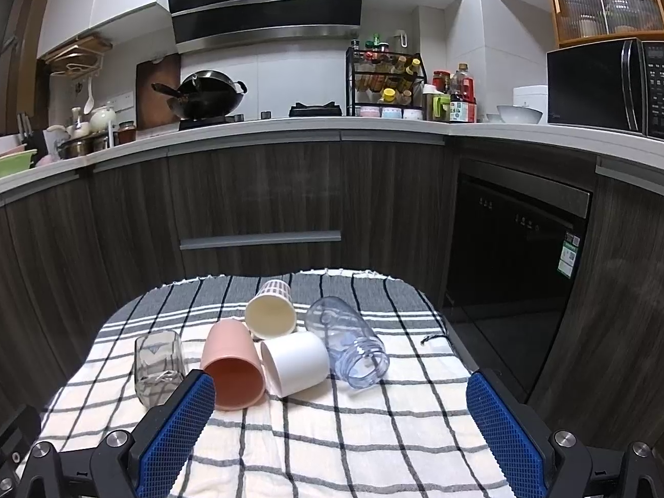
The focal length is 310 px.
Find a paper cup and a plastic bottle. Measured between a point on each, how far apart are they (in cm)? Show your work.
Paper cup: pixel (294, 361), depth ~ 32.3 cm
Plastic bottle: pixel (360, 361), depth ~ 32.9 cm
Gap across the image ~ 6.9 cm
Depth gap = 32.9 - 32.3 = 0.6 cm
Straight-line distance = sqrt(gap across the image**2 + depth gap**2) = sqrt(6.9**2 + 0.6**2) = 6.9 cm
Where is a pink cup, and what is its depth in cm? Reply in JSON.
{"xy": [237, 355], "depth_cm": 30.4}
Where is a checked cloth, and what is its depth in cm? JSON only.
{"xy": [334, 491], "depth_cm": 23.2}
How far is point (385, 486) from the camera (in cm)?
23.5
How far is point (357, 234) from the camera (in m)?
1.087
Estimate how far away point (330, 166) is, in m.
0.974
